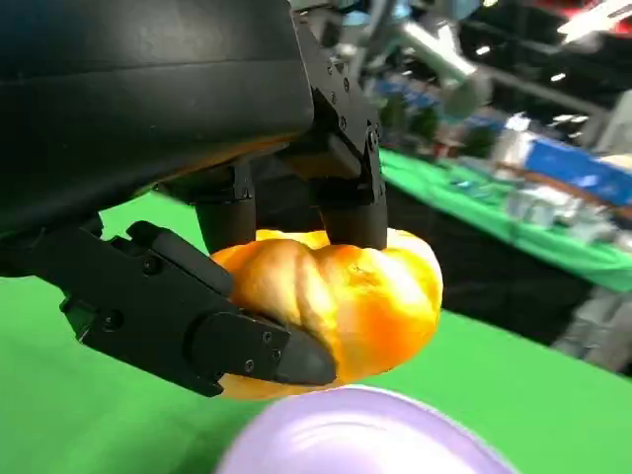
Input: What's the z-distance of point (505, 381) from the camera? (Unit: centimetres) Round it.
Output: Close to 38 cm.
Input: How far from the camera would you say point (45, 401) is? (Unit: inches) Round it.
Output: Estimated at 8 in.
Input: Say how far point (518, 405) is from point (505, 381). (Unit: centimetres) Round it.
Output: The distance is about 3 cm.
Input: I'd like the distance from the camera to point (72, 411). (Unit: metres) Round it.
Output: Close to 0.20 m.
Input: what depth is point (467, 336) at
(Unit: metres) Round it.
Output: Approximately 0.44 m.
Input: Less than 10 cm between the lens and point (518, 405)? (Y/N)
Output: N
